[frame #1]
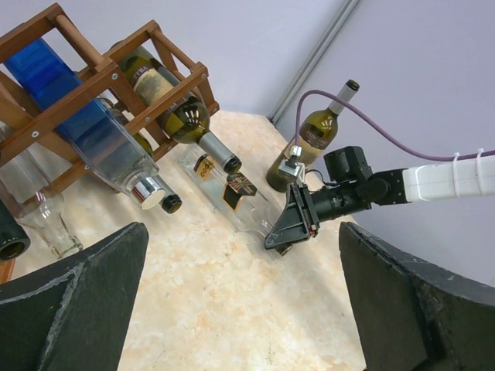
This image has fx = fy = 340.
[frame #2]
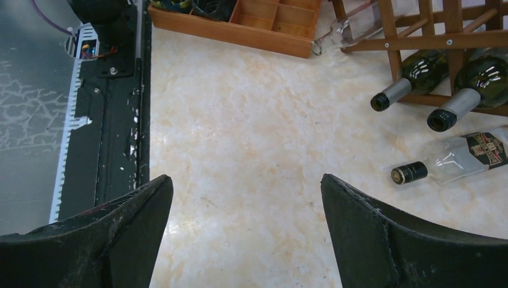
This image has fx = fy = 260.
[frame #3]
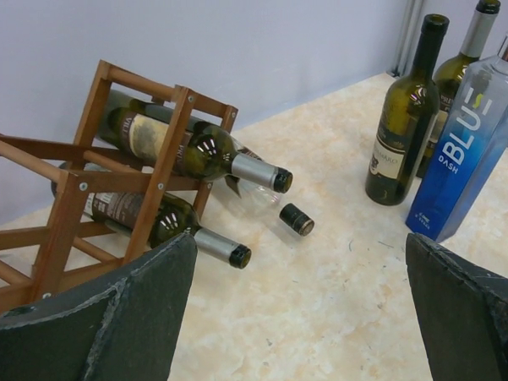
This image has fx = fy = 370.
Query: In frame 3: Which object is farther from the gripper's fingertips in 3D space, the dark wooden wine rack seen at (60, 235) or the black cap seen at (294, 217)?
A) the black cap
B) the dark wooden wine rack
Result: A)
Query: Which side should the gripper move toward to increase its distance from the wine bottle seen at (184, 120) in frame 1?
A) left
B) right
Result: B)
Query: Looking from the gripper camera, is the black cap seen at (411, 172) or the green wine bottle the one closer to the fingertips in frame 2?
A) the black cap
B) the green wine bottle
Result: A)
